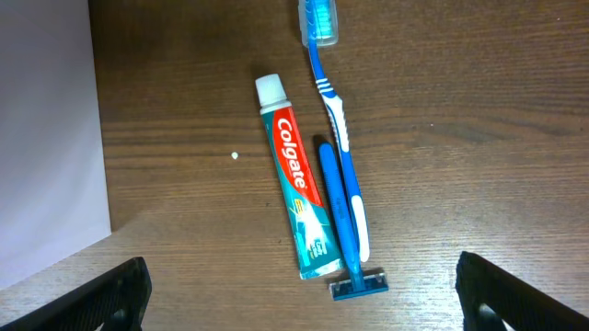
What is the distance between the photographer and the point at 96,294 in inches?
2.70

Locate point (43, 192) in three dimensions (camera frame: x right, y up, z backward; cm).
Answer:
(-13.7, -1.6, -16.3)

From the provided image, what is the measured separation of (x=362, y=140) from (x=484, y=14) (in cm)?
11.4

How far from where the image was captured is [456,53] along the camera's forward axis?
199 mm

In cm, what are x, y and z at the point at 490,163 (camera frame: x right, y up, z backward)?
(13.8, 0.1, -20.5)

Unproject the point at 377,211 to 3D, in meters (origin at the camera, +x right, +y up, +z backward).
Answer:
(0.062, -0.034, -0.216)

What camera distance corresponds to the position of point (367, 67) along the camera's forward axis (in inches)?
8.06

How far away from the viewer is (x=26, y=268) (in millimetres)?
152

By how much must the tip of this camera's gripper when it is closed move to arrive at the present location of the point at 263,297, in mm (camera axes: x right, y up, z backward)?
(-22, -69, -136)

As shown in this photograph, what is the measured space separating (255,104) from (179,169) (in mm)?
76

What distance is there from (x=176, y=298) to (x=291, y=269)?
0.097 meters

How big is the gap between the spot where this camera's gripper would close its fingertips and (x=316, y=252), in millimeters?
119

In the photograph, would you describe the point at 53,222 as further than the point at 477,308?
Yes

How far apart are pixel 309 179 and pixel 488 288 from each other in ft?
0.444

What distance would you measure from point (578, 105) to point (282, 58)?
20.0 centimetres

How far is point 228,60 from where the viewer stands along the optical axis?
21.3 cm

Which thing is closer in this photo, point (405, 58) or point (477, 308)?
point (477, 308)

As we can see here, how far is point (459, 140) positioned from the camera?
8.07 inches

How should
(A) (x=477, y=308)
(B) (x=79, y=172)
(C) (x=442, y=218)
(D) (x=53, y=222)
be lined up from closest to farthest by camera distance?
(A) (x=477, y=308) → (D) (x=53, y=222) → (B) (x=79, y=172) → (C) (x=442, y=218)

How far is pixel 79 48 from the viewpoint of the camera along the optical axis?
20.5 cm

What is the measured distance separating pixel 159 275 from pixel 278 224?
10.6cm

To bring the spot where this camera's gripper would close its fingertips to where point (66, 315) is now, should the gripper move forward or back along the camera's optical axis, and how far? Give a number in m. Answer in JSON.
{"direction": "back", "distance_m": 0.034}

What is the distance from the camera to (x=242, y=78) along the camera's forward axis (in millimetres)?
213

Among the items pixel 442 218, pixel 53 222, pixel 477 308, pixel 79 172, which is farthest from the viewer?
pixel 442 218

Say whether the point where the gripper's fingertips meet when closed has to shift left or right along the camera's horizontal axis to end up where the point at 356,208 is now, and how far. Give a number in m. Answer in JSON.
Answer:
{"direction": "right", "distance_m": 0.045}

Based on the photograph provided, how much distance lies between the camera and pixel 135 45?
0.714ft

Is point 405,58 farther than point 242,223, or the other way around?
point 242,223
